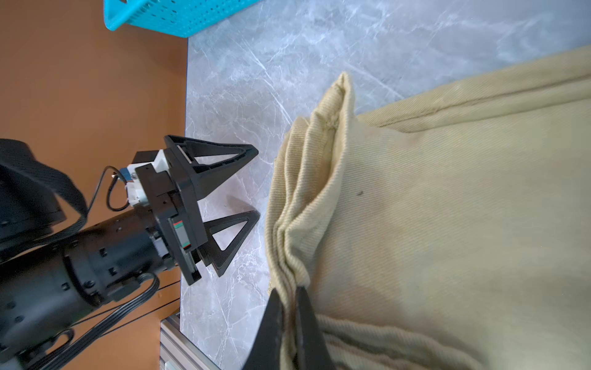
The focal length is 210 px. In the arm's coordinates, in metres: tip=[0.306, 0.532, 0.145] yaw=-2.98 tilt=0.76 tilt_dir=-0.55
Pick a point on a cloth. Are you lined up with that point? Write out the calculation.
Cloth: at (493, 255)
Spot straight below the gripper: (369, 238)
Offset right in the image ~ 0.081 m
Offset up in the image ~ 0.011 m, ignoring height (the point only appears below the landing spot because of the viewpoint)
Image right, in the arm's axes = (cos(yaw), sin(yaw)) = (cos(-2.98), sin(-2.98)) = (-0.987, -0.161)
Image up, in the arm's axes = (-sin(yaw), cos(yaw)) = (0.161, -0.987)
Move = offset right * image right + offset up * image up = 0.081 * (-0.987, -0.161) + 0.011 * (0.161, -0.987) = (-0.078, -0.024) m
New position = tip + move = (0.306, 0.532) + (-0.078, -0.024) = (0.228, 0.508) m
Distance to move = sqrt((-0.078)**2 + (-0.024)**2) = 0.082 m
Lined up (within 0.02 m)? 0.082 >= 0.02, so no
